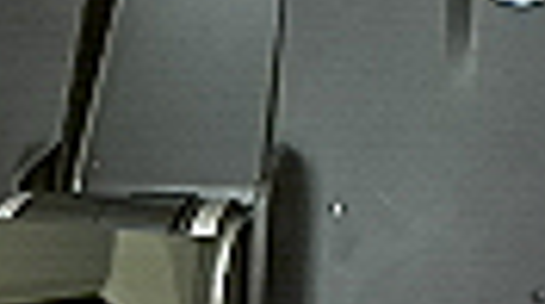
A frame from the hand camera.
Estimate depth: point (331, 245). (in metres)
0.408 m
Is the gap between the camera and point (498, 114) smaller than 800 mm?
yes
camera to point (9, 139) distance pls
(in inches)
19.5 in
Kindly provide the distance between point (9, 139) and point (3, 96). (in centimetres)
4.5 cm
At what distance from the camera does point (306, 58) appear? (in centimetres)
45.3 cm
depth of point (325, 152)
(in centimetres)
42.9 cm
